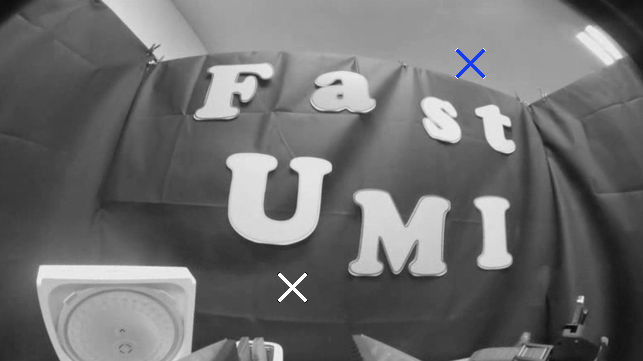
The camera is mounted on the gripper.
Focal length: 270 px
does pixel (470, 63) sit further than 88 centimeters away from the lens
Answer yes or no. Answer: yes
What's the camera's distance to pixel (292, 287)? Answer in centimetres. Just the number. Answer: 77.2
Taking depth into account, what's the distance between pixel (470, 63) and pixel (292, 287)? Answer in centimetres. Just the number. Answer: 259.1
